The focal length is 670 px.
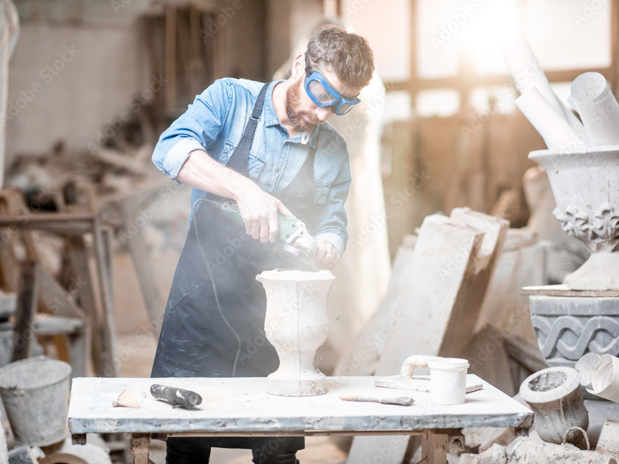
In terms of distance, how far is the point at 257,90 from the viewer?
8.46 feet

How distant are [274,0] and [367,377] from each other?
26.3 feet

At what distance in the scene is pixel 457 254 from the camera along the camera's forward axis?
3639mm

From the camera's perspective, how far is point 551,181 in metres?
3.17

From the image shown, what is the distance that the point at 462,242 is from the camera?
3632mm

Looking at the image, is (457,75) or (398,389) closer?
(398,389)

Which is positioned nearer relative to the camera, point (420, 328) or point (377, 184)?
point (420, 328)

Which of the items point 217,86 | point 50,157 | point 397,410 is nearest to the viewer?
point 397,410

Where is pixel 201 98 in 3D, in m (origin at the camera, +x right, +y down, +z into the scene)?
(-0.40, -0.50, 2.50)

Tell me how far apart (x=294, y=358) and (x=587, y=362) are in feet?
4.65

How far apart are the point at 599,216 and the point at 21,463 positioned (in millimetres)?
2833

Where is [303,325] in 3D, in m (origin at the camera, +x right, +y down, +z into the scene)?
(-0.02, 0.30, 2.12)

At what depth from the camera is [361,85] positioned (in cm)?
240

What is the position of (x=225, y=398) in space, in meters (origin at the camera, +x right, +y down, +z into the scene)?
(-0.26, 0.51, 2.06)

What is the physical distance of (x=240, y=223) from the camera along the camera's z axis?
2.50 meters

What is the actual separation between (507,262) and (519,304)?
1.06 feet

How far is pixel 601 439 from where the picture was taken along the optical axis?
276 centimetres

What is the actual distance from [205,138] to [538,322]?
1750 millimetres

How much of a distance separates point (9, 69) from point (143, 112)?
1917mm

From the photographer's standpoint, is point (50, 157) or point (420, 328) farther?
point (50, 157)

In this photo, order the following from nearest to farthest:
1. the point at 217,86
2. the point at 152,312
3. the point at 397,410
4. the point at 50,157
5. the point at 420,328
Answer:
the point at 397,410 → the point at 217,86 → the point at 420,328 → the point at 152,312 → the point at 50,157

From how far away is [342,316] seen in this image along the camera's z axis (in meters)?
5.72

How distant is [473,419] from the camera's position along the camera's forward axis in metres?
1.91
